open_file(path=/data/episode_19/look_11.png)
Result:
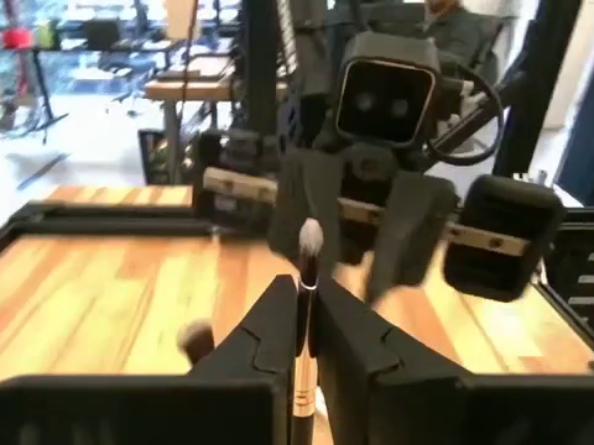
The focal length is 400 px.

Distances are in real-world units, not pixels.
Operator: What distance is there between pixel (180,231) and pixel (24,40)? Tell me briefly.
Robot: As the crow flies, pixel (180,231) to pixel (24,40) is 159.6 inches.
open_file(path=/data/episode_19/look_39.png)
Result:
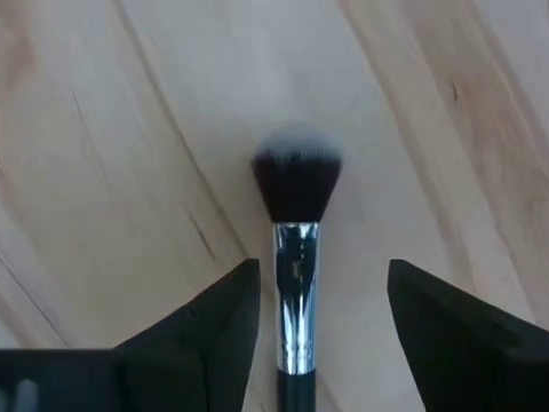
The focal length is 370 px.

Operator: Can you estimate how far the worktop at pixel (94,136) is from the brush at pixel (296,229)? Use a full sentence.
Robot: From the brush at pixel (296,229) to the worktop at pixel (94,136) it is 2.5 inches.
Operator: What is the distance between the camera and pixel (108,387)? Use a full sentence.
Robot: From the viewpoint of this photo, pixel (108,387) is 1.5 inches away.
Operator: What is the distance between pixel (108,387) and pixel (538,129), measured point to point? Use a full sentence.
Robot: The direct distance between pixel (108,387) and pixel (538,129) works out to 5.8 inches.
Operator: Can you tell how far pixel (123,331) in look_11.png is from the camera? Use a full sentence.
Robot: Along the camera's viewing axis, pixel (123,331) in look_11.png is 16.7 inches out.
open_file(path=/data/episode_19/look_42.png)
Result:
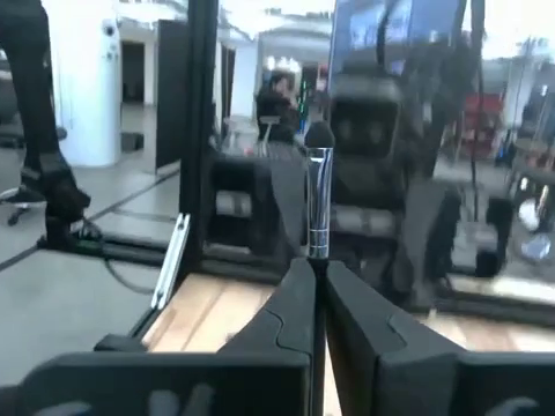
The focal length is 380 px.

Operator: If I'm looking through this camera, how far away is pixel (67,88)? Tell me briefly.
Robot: In camera coordinates, pixel (67,88) has a depth of 148.1 inches.
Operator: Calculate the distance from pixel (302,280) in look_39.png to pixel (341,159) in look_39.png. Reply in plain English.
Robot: Straight-line distance, pixel (302,280) in look_39.png to pixel (341,159) in look_39.png: 1.6 inches.
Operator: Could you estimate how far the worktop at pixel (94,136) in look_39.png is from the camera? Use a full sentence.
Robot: The depth of the worktop at pixel (94,136) in look_39.png is 4.3 inches.
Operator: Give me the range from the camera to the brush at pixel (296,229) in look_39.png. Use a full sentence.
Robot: Looking through the camera, the brush at pixel (296,229) in look_39.png is about 4.4 inches away.
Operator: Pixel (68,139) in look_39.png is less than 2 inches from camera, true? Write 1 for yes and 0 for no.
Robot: 0
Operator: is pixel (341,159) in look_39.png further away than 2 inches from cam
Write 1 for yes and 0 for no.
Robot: 1
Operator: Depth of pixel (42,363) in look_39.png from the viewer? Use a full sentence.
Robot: The z-distance from the camera to pixel (42,363) in look_39.png is 1.4 inches.
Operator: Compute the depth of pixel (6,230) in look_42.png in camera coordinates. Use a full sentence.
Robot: In camera coordinates, pixel (6,230) in look_42.png has a depth of 102.0 inches.
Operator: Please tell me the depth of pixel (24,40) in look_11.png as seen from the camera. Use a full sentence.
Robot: From the lens, pixel (24,40) in look_11.png is about 136.8 inches away.
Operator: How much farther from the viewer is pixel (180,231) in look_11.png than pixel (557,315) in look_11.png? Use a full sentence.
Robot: The range offset of pixel (180,231) in look_11.png beyond pixel (557,315) in look_11.png is 4.8 inches.
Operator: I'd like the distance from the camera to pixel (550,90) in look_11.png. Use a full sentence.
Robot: Looking through the camera, pixel (550,90) in look_11.png is about 20.5 inches away.
